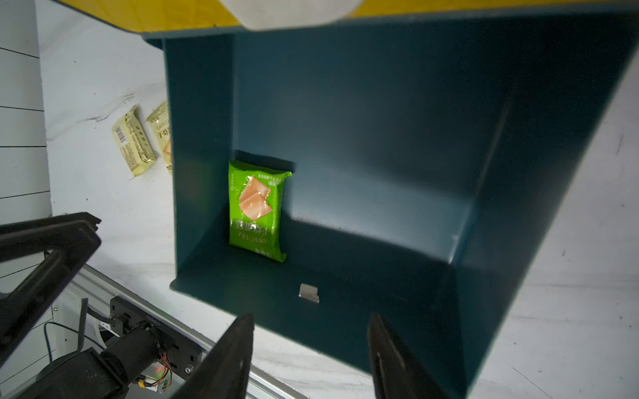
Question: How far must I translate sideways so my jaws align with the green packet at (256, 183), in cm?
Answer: left 4.7 centimeters

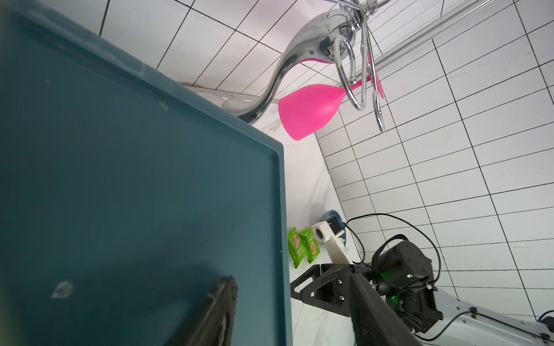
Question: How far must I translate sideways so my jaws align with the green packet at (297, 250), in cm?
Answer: right 3.1 centimeters

